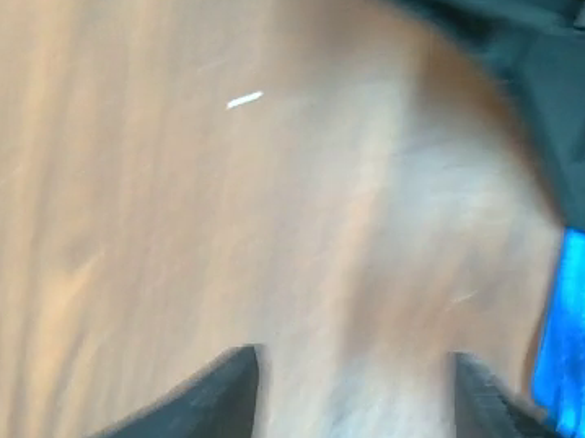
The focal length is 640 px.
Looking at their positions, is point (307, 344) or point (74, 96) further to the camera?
point (74, 96)

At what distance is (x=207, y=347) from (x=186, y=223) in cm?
5.1

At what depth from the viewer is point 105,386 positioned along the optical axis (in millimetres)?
273

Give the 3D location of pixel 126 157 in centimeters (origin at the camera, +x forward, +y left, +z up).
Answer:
(27.4, 6.7, 2.5)

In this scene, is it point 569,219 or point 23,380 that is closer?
point 569,219

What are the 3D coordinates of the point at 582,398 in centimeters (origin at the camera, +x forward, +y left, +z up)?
(20.7, -10.1, -6.3)

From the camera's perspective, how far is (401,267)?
24.2cm

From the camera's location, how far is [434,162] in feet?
0.786

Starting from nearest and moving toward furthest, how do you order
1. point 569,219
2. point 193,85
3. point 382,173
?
point 569,219 < point 382,173 < point 193,85

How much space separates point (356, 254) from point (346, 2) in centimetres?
9.8

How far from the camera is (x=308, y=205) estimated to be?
0.252 metres

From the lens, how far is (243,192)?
26.0 cm

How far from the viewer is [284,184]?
0.255m

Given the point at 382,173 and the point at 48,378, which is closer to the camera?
the point at 382,173

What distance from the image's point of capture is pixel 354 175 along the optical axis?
0.248 meters

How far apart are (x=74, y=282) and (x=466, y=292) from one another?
16.2cm

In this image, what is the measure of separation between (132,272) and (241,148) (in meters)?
0.068

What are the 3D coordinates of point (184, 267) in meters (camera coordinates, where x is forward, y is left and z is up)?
(0.266, 0.043, -0.020)

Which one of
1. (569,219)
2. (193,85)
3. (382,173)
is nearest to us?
(569,219)

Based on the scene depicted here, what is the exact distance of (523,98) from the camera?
17.8cm

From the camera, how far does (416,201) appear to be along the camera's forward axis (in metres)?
0.241

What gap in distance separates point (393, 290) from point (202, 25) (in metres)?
0.130

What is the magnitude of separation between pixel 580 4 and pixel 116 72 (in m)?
0.192
